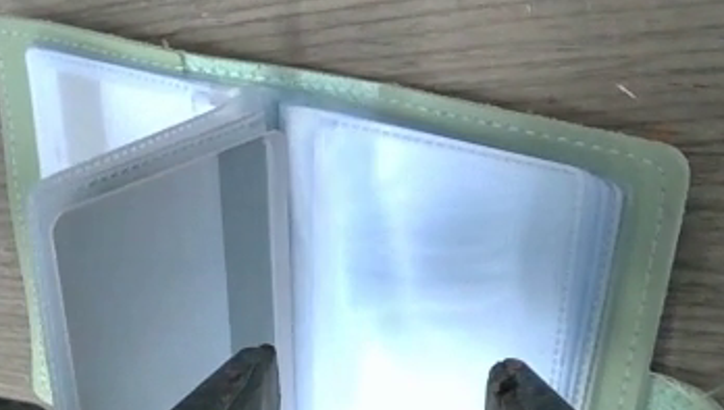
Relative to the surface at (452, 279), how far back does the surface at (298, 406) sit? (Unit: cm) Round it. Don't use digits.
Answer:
Three centimetres
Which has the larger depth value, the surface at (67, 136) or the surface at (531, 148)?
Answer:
The surface at (67, 136)
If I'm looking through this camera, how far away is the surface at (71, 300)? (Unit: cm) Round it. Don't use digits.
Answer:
Fourteen centimetres
